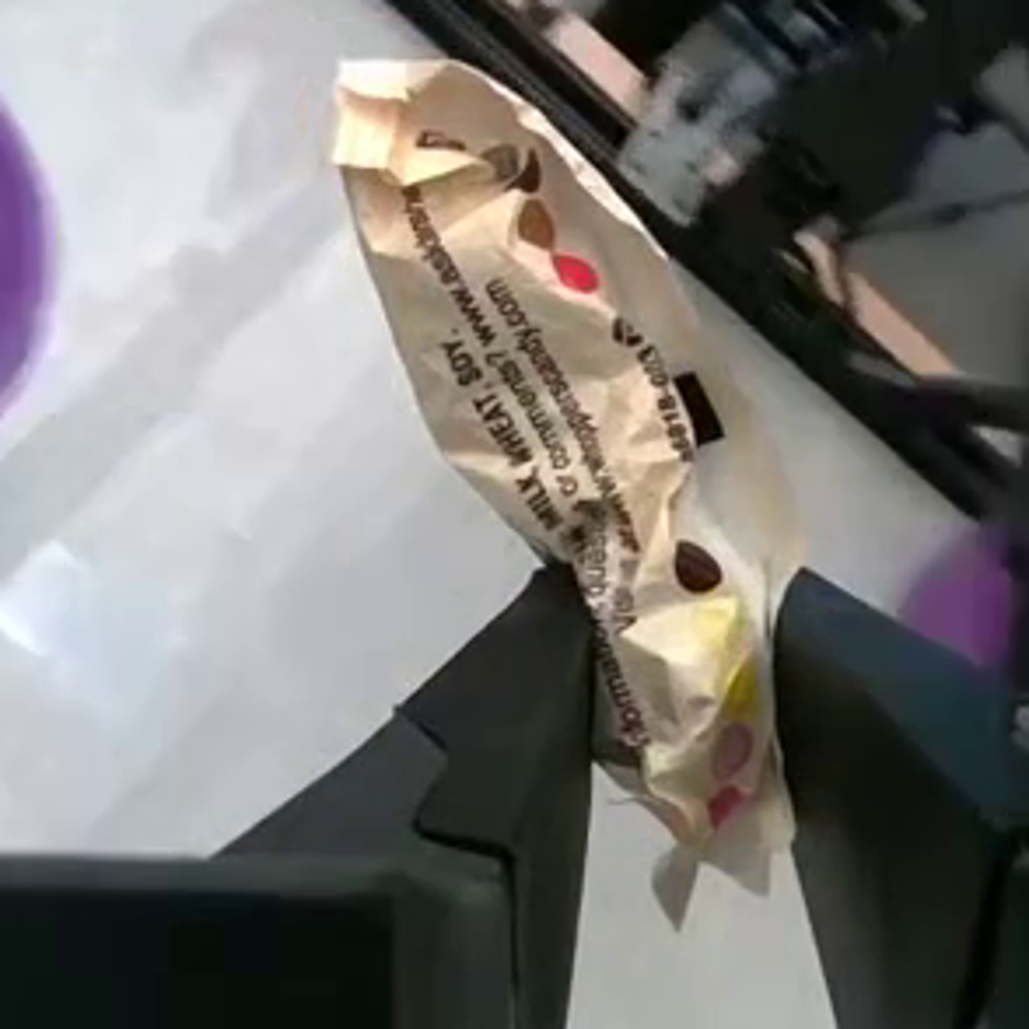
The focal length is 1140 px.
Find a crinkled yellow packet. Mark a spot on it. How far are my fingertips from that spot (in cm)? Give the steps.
Where the fingertips would meet: pixel (674, 636), depth ≈ 11.0 cm
Crinkled yellow packet: pixel (579, 404), depth ≈ 9.6 cm
Forward = object depth - fingertip depth = 9.6 - 11.0 = -1.4 cm
Right of the fingertips ≈ -0.9 cm
Down from the fingertips ≈ -2.2 cm
Total distance = √(forward² + right² + down²) = √((-1.4)² + (-0.9)² + (-2.2)²) = 2.8 cm
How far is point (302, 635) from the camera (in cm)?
36.6
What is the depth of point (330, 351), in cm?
44.6
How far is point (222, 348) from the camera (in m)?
0.411
